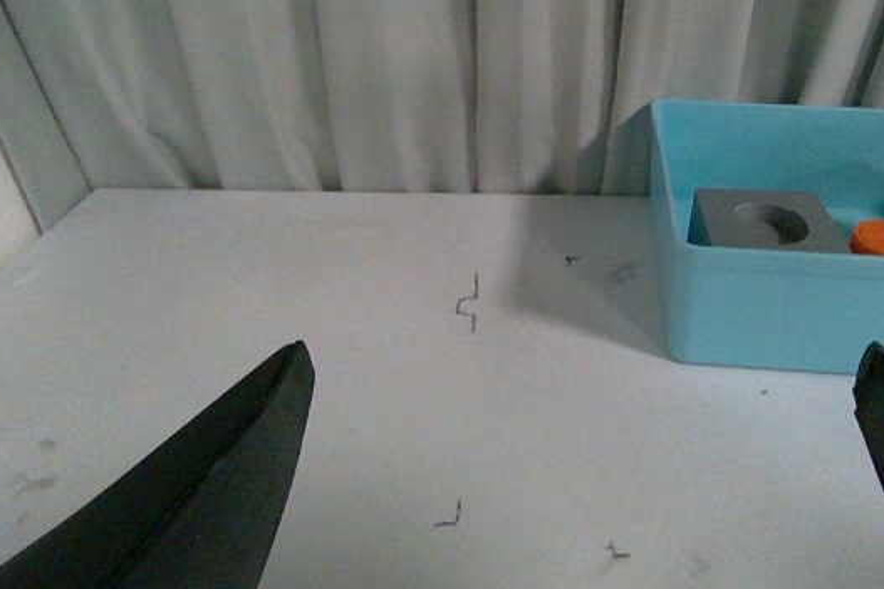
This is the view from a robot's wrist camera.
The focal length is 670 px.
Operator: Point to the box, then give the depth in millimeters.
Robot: (814, 309), 417 millimetres
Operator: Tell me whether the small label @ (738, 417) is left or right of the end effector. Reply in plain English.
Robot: I can't see the small label here.
